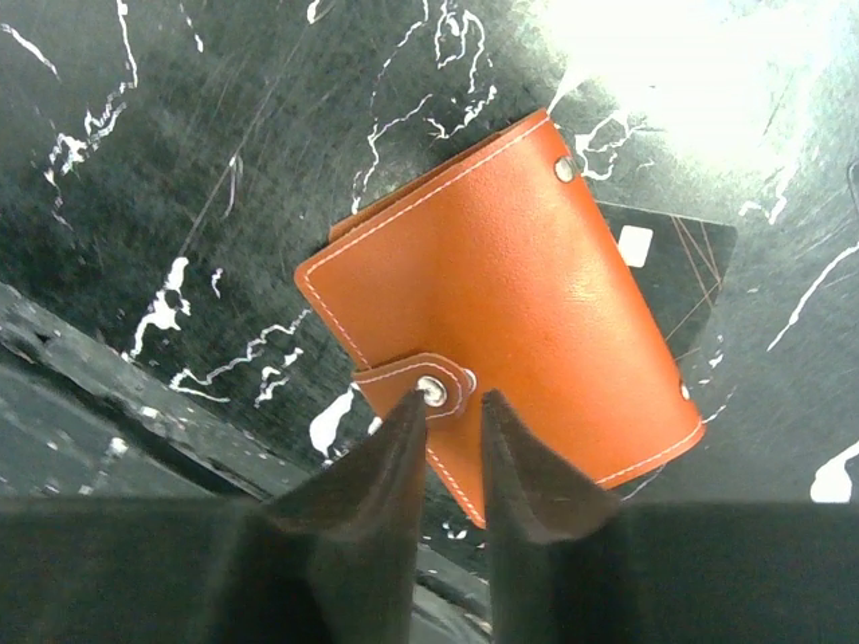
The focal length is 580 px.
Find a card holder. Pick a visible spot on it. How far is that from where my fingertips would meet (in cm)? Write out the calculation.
Where the fingertips would meet: at (451, 402), depth ≈ 14.9 cm
Card holder: at (467, 287), depth ≈ 15.7 cm
Forward = object depth − fingertip depth = 15.7 − 14.9 = 0.8 cm
Right of the fingertips ≈ 0.4 cm
Down from the fingertips ≈ -3.0 cm
Straight-line distance = √(forward² + right² + down²) = √(0.8² + 0.4² + (-3.0)²) = 3.1 cm
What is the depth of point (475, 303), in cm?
15.9
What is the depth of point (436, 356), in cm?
16.5
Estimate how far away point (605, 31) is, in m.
0.145
